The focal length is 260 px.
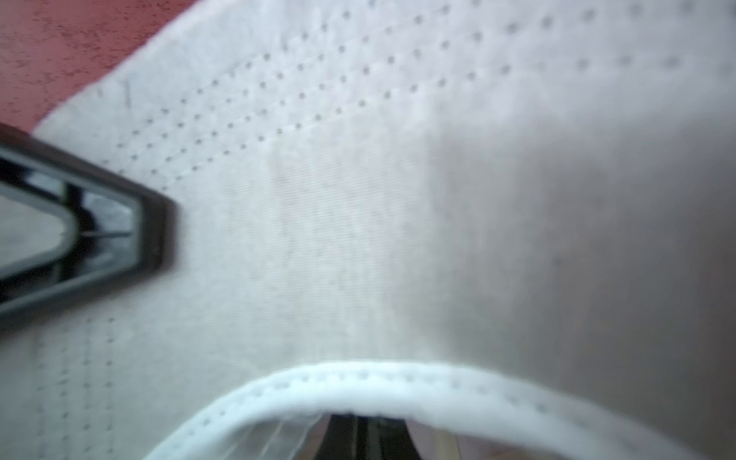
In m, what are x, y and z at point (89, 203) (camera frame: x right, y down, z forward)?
(-0.061, -0.004, 0.057)

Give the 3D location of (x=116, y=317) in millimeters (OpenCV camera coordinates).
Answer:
(-59, 21, 62)

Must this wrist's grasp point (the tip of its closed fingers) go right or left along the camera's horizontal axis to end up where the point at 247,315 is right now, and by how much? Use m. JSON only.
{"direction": "left", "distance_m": 0.025}

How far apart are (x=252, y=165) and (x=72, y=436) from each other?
0.077 metres

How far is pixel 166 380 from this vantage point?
6.0 cm

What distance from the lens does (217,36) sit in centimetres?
5.7

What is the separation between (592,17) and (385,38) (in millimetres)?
34

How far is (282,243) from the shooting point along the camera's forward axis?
54mm

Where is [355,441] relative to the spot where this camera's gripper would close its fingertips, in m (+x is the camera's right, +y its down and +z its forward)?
(-0.002, -0.002, -0.033)

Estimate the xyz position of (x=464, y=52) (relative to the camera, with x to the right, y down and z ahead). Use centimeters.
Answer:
(1.8, -2.8, 4.5)

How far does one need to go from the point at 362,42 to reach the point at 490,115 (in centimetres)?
2.7

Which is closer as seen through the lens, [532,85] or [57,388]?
[532,85]

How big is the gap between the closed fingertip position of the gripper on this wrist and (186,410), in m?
0.056

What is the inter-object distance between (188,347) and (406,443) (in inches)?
2.17

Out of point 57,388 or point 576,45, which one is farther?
point 57,388

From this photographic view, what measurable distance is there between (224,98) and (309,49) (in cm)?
2.2

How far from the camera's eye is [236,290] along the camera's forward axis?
56mm

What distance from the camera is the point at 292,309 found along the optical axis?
0.053m

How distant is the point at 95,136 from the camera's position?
6.3 centimetres

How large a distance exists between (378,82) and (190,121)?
0.144 ft

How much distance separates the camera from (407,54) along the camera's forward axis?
0.155ft

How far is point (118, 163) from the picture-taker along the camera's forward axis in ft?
0.202

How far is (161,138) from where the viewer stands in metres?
0.060
